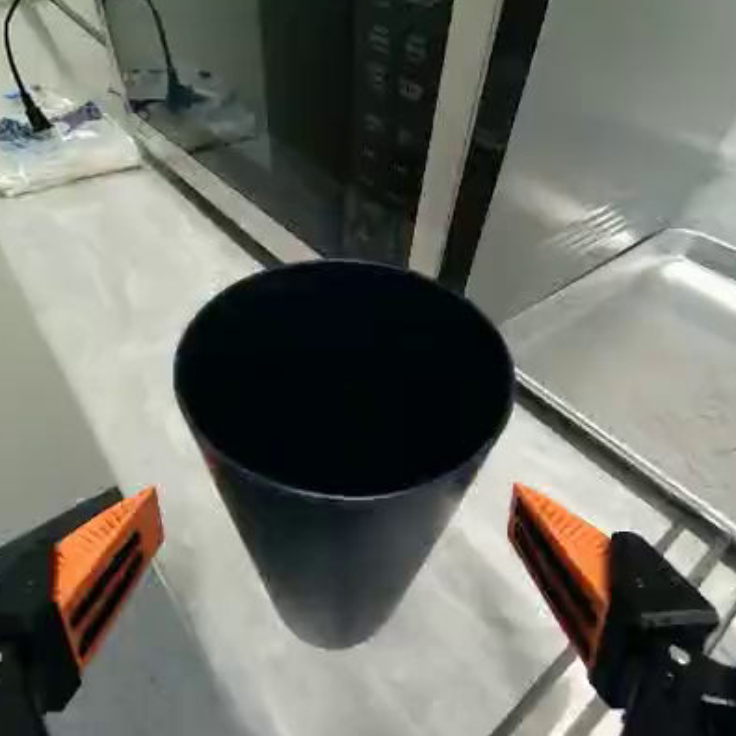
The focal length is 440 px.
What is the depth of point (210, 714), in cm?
92.4
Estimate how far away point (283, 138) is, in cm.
30.5
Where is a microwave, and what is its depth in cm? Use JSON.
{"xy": [486, 110], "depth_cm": 18.7}
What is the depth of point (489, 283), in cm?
28.4
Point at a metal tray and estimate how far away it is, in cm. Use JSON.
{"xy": [733, 378], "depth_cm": 34.7}
